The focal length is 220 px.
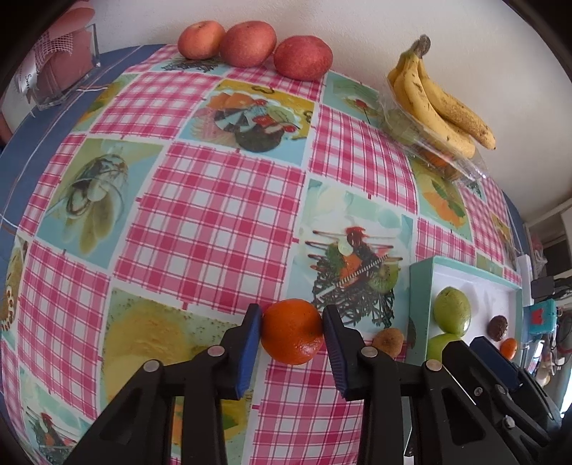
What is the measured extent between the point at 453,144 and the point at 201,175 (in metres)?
0.285

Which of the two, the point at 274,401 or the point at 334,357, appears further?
the point at 274,401

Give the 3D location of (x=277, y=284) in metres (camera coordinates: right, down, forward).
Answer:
(-0.009, 0.022, 0.152)

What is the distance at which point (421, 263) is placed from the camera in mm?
170

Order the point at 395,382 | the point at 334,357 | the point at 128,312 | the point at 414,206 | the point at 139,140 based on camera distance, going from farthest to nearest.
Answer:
the point at 414,206, the point at 139,140, the point at 128,312, the point at 334,357, the point at 395,382

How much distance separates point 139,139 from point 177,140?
41 mm

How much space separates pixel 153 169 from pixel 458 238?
0.334 metres

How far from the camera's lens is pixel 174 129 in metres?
0.161

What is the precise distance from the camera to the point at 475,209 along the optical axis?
0.259 meters

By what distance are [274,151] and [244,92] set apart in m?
0.099

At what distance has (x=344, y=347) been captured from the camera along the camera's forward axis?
8.4cm

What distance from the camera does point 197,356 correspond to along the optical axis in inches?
2.87

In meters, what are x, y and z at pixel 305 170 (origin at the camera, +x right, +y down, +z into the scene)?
(0.013, -0.070, 0.180)

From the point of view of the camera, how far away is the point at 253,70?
22.1 cm

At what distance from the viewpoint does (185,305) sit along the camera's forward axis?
13.1 centimetres

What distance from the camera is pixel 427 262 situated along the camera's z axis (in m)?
0.162

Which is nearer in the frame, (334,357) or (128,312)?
(334,357)

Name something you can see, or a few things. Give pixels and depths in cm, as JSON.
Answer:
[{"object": "small orange mandarin", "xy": [291, 331], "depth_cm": 11.3}]
